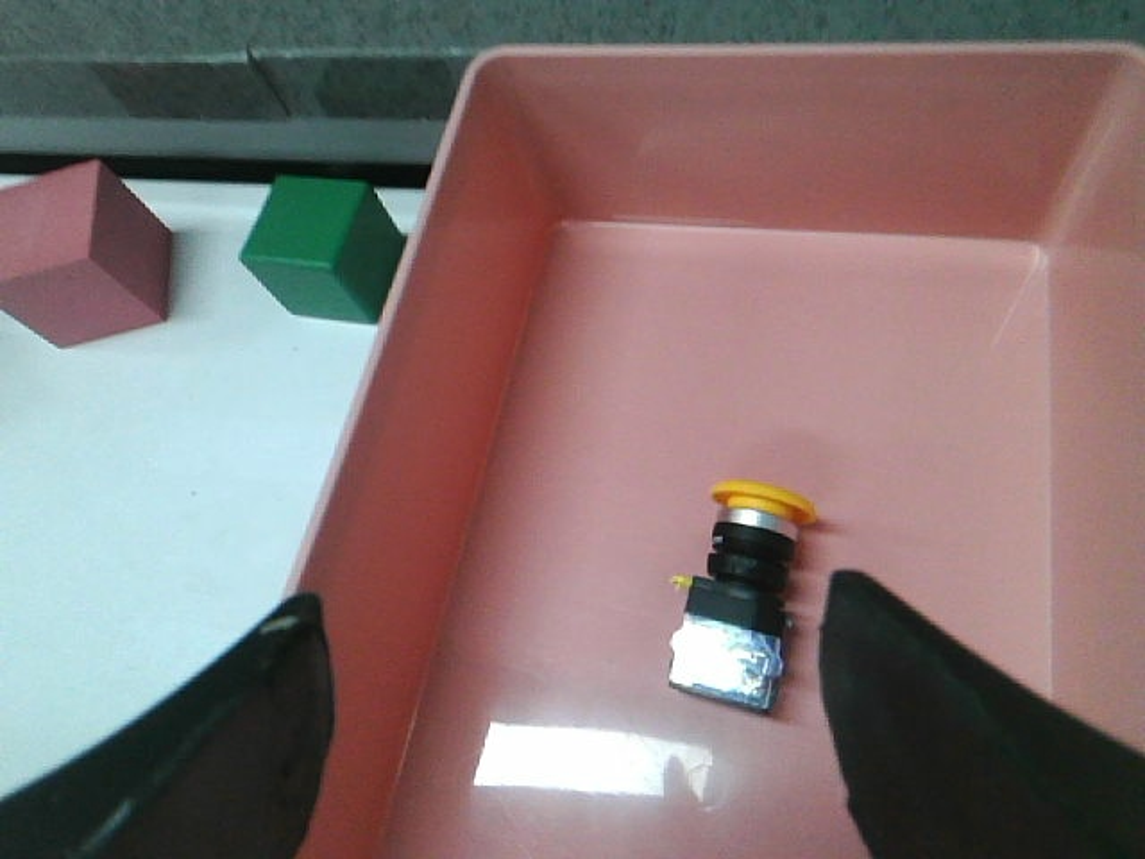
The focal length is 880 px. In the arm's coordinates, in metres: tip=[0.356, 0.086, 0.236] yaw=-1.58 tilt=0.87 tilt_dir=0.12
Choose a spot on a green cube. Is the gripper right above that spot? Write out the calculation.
Green cube: at (324, 246)
Where the gripper would land: (689, 800)
Offset right in the picture: about -0.135 m
Offset up in the picture: about 0.218 m
Picture right, in the arm's axes = (cos(yaw), sin(yaw)) = (cos(-1.58), sin(-1.58)) = (-0.009, -1.000)
Picture up, in the arm's axes = (-sin(yaw), cos(yaw)) = (1.000, -0.009)
Move = offset right * picture right + offset up * picture up = -0.135 * (-0.009, -1.000) + 0.218 * (1.000, -0.009) = (0.219, 0.133) m
New position = tip + move = (0.356, 0.086) + (0.219, 0.133) = (0.575, 0.219) m
Length of the move = sqrt(0.219^2 + 0.133^2) = 0.256 m
Lined up (within 0.02 m)? 0.256 >= 0.02, so no
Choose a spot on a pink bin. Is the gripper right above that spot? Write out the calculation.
Pink bin: at (841, 276)
Where the gripper would land: (689, 800)
Offset right in the picture: about 0.081 m
Offset up in the picture: about 0.199 m
Picture right, in the arm's axes = (cos(yaw), sin(yaw)) = (cos(-1.58), sin(-1.58)) = (-0.009, -1.000)
Picture up, in the arm's axes = (-sin(yaw), cos(yaw)) = (1.000, -0.009)
Move = offset right * picture right + offset up * picture up = 0.081 * (-0.009, -1.000) + 0.199 * (1.000, -0.009) = (0.198, -0.083) m
New position = tip + move = (0.356, 0.086) + (0.198, -0.083) = (0.554, 0.003) m
Length of the move = sqrt(0.198^2 + (-0.083)^2) = 0.215 m
Lined up (within 0.02 m)? 0.215 >= 0.02, so no
